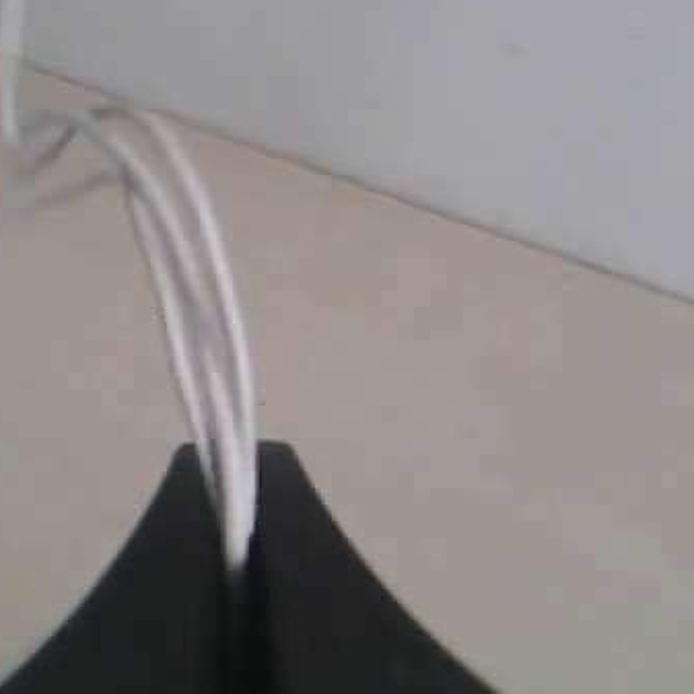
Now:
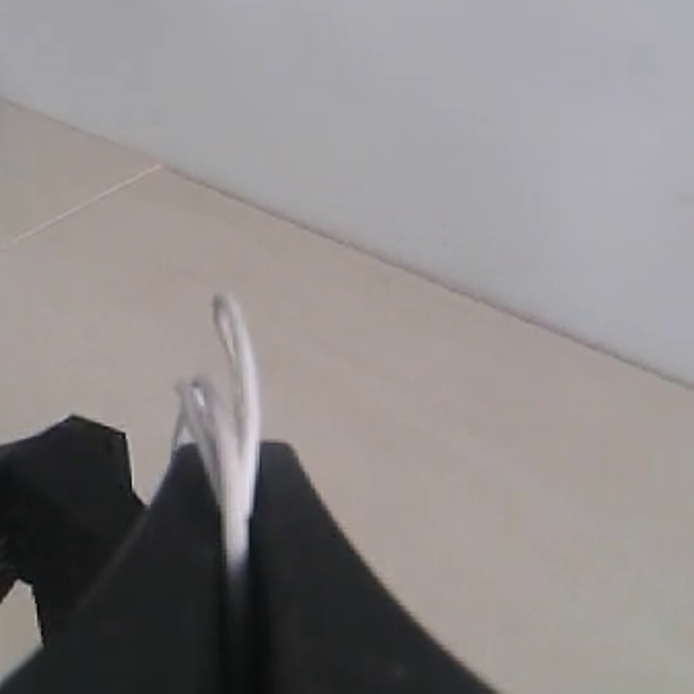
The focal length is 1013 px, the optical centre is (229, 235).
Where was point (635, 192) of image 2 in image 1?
[455, 45]
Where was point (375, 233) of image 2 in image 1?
[212, 109]
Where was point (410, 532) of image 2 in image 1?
[245, 388]
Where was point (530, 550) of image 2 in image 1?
[359, 395]
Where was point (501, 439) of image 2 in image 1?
[333, 297]
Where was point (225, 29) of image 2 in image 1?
out of view
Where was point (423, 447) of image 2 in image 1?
[258, 309]
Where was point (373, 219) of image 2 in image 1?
[209, 94]
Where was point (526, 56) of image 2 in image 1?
out of view
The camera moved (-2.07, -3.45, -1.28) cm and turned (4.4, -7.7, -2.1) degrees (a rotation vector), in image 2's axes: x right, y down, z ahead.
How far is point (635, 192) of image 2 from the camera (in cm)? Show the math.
Match in image 1: (455, 45)
Lens distortion: small
With the camera's turn undone = (455, 45) rotated by (-4.4, 7.7, 2.1) degrees = (605, 130)
Parallax in y = 130 − 192 = -62 px
Pixels from centre = 130 − 235 = -105 px
Depth = (focal length × move down − pixels from centre × move ahead) / parallax = (1013 × (-3.45) − (-105) × (-1.28)) / (-62) = (-3494.85 − 134.4) / (-62) = -3629.25 / (-62) = 58.5 cm
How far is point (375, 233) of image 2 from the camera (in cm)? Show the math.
Match in image 1: (212, 109)
Lens distortion: small
With the camera's turn undone = (212, 109) rotated by (-4.4, 7.7, 2.1) degrees = (352, 189)
Parallax in y = 189 − 233 = -44 px
Pixels from centre = 189 − 235 = -46 px
Depth = (focal length × move down − pixels from centre × move ahead) / parallax = (1013 × (-3.45) − (-46) × (-1.28)) / (-44) = (-3494.85 − 58.88) / (-44) = -3553.73 / (-44) = 80.8 cm
